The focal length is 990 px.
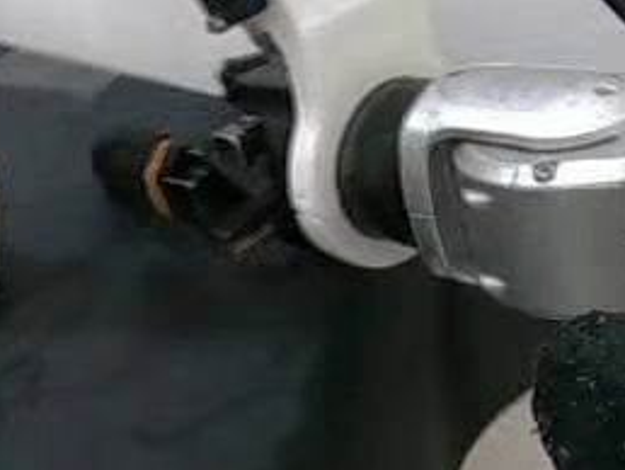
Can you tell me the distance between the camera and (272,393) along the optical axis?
1.052ft

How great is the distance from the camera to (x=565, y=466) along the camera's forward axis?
0.10 meters

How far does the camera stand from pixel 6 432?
294mm

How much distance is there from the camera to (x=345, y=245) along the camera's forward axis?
315 millimetres

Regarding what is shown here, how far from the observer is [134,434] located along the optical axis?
298 mm

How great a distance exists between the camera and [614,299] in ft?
0.83

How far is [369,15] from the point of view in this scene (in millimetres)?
285

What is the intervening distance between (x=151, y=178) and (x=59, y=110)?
172mm

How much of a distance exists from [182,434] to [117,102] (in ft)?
0.85

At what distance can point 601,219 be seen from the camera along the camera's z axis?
244mm

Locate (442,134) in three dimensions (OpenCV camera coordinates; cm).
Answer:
(3.3, -2.6, 26.9)

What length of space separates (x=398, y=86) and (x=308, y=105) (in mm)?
26

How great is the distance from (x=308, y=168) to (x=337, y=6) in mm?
48

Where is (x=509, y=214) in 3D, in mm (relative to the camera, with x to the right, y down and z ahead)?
(49, -5, 261)

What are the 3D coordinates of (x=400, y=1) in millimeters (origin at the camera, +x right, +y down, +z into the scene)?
(24, -66, 290)

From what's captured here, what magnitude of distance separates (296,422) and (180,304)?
70mm

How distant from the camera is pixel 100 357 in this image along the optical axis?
12.94 inches

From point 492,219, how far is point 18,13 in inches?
14.60
